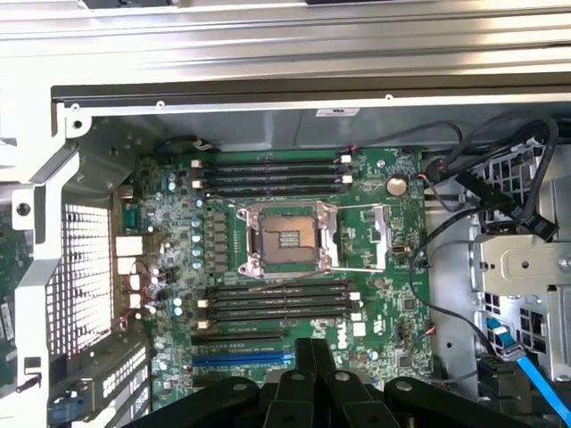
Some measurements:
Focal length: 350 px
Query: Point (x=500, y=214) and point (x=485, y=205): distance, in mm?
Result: 16 mm
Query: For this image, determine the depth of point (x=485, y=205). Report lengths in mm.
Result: 337 mm
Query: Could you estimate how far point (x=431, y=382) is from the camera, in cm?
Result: 35.6 cm
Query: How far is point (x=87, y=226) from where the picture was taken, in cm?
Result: 28.1 cm
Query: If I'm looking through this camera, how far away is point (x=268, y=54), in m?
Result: 0.380 m
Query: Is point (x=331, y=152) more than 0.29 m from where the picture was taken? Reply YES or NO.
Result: YES
